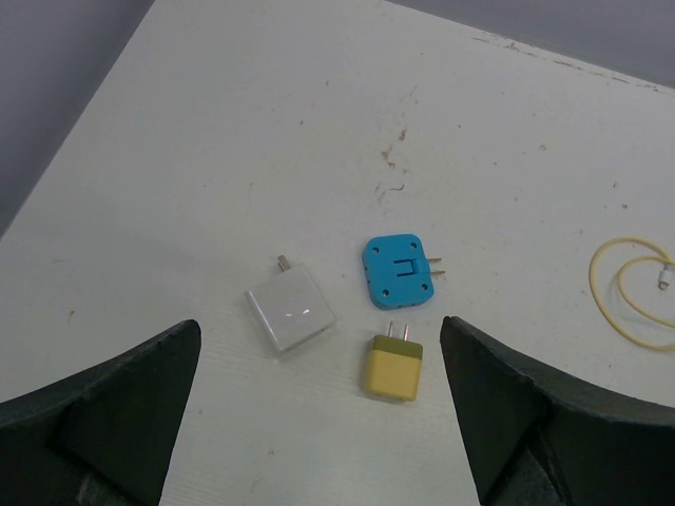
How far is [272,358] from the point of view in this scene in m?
0.33

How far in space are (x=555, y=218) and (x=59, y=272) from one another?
18.25 inches

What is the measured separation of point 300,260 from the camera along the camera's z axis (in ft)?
1.20

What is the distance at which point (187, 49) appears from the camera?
1.445 ft

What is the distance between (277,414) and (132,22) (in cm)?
46.0

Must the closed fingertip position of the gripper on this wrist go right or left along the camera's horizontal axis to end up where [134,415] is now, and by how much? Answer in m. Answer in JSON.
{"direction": "left", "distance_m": 0.043}

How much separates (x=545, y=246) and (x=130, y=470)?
406mm

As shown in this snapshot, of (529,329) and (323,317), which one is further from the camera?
(529,329)

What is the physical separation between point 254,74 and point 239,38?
55mm

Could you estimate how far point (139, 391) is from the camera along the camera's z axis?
0.333 ft

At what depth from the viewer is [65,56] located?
1.341 ft

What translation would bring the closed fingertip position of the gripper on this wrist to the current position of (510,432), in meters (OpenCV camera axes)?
(0.045, 0.015, -0.058)

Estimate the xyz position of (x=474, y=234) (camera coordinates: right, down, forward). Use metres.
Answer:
(0.127, -0.021, 0.402)

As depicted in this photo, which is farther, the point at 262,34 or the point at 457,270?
the point at 262,34

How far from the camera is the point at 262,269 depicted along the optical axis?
0.36 m

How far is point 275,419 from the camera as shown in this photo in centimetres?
31.5

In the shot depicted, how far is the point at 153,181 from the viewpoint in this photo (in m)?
0.38

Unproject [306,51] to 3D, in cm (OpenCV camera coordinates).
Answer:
(-4.3, -23.3, 46.3)

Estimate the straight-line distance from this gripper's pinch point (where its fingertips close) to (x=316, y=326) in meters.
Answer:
0.18

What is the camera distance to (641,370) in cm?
37.4

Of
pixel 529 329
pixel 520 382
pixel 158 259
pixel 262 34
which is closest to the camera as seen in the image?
pixel 520 382

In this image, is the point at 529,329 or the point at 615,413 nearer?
the point at 615,413

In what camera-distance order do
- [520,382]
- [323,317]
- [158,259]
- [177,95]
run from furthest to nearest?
[177,95], [158,259], [323,317], [520,382]

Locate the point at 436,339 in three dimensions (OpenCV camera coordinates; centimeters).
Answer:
(8.0, 7.2, 35.7)

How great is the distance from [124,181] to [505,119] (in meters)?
0.41

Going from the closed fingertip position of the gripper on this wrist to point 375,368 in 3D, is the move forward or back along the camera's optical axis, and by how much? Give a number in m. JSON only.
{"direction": "forward", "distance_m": 0.168}

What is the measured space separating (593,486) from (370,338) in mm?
289
